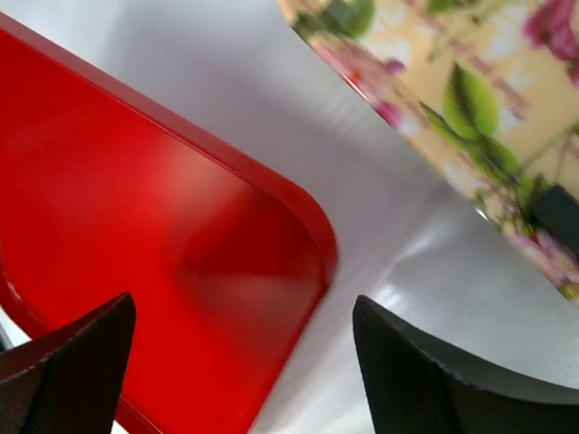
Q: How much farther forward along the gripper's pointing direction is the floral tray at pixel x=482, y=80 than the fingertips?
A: 4.5 centimetres
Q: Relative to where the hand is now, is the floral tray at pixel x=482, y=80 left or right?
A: Right
